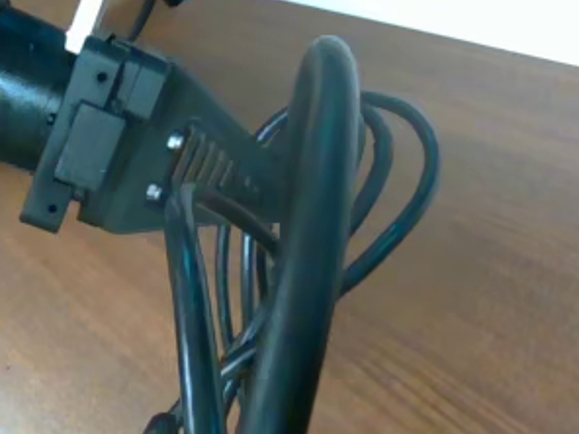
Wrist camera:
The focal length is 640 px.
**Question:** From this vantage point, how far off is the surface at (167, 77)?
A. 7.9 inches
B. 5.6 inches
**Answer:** A

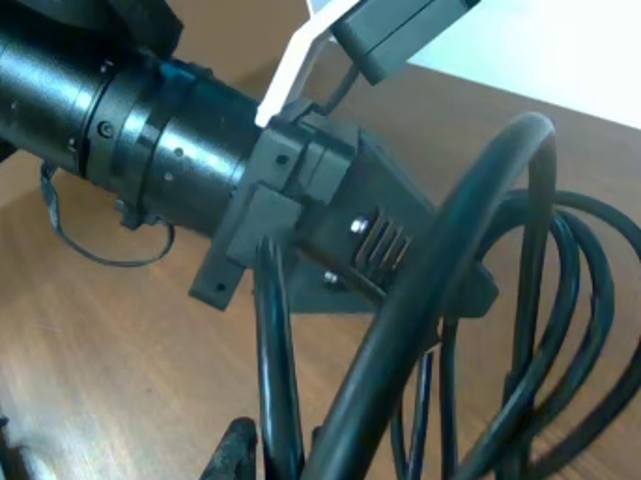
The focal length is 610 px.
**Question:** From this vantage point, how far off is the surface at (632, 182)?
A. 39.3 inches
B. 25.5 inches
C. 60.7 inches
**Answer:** B

